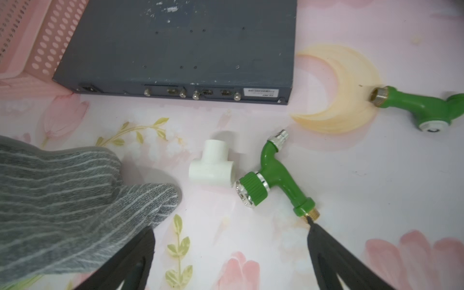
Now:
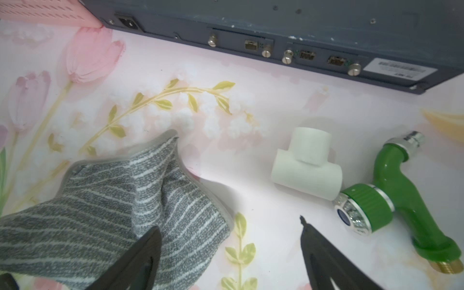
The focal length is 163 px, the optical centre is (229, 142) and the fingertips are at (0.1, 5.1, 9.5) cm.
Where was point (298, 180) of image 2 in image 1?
[206, 179]
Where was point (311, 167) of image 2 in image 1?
[213, 167]
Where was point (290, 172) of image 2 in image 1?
[201, 174]
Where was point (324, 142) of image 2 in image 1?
[220, 148]
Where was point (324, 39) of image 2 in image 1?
[211, 81]
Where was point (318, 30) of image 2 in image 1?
[207, 76]
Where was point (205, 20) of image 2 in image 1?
[137, 81]
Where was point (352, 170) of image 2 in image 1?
[251, 163]
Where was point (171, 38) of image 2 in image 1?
[122, 94]
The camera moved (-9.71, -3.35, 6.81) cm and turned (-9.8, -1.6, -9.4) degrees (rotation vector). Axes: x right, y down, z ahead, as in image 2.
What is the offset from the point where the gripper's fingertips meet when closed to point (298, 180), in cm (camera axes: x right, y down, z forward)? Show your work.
Match in image 1: (206, 179)
Lens distortion: small
Corrected for the turn = (206, 179) rotated by (9.8, 1.6, 9.4) degrees = (208, 147)
Shift in x = 208 - 298 = -90 px
Pixels from centre = 208 - 229 = -21 px
Depth = (focal length * move right - pixels from centre * move ahead) / shift = (163 * (-9.71) - (-21) * 6.81) / (-90) = (-1582.73 - (-143.01)) / (-90) = -1439.72 / (-90) = 16.0 cm
Right of the camera ≈ 6.8 cm
Down from the camera ≈ 3.5 cm
From the fingertips = (right, down, depth) - fingertips = (6.8, 3.5, 16.0) - (0.1, 5.1, 9.5) = (6.7, -1.6, 6.5) cm
Between the fingers? no
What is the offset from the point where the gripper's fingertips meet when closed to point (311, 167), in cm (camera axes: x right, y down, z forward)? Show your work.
Match in image 1: (213, 167)
Lens distortion: small
Corrected for the turn = (213, 167) rotated by (9.8, 1.6, 9.4) degrees = (216, 136)
Shift in x = 216 - 311 = -95 px
Pixels from centre = 216 - 229 = -13 px
Depth = (focal length * move right - pixels from centre * move ahead) / shift = (163 * (-9.71) - (-13) * 6.81) / (-95) = (-1582.73 - (-88.53)) / (-95) = -1494.2 / (-95) = 15.7 cm
Right of the camera = (x - centre x) * depth / focal length = (311 - 229) * 15.7 / 163 = 7.9 cm
Down from the camera = (y - centre y) * depth / focal length = (167 - 142) * 15.7 / 163 = 2.4 cm
From the fingertips = (right, down, depth) - fingertips = (7.9, 2.4, 15.7) - (0.1, 5.1, 9.5) = (7.8, -2.7, 6.2) cm
Between the fingers? no
